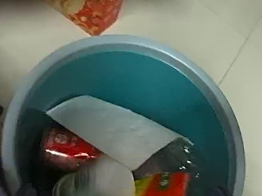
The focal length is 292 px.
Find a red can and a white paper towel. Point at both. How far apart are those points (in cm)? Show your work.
Red can: pixel (63, 148), depth ≈ 31.4 cm
White paper towel: pixel (116, 132), depth ≈ 28.2 cm
Gap in the image plane ≈ 6.2 cm
Depth gap = 31.4 - 28.2 = 3.2 cm
Straight-line distance = √(gap in the image plane² + depth gap²) = √(6.2² + 3.2²) = 7.0 cm
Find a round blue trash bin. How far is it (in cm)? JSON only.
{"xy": [130, 46], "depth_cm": 29.7}
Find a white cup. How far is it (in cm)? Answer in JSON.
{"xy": [96, 188], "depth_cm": 26.4}
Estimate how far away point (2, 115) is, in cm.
67.2
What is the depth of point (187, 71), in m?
0.307
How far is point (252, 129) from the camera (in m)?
0.826
